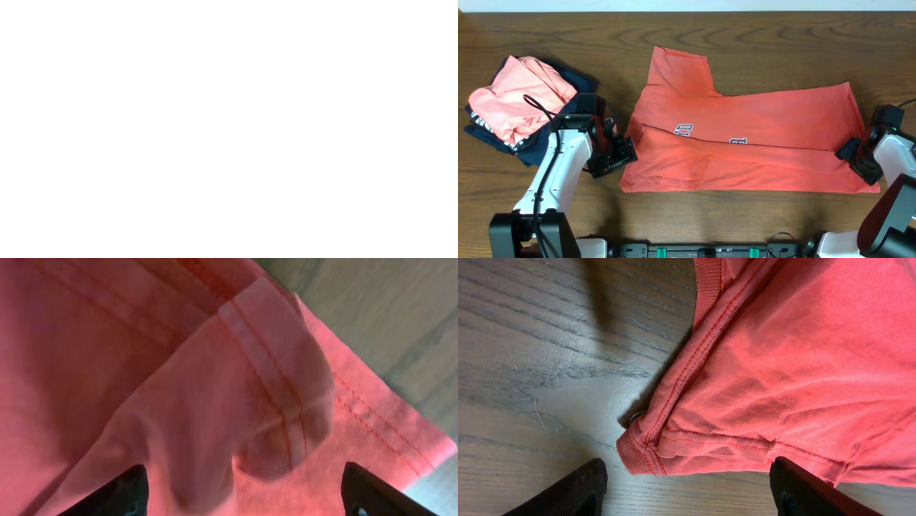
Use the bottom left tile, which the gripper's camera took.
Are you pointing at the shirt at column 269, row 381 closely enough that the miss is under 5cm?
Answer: Yes
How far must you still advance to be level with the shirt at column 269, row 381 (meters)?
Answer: 0.014m
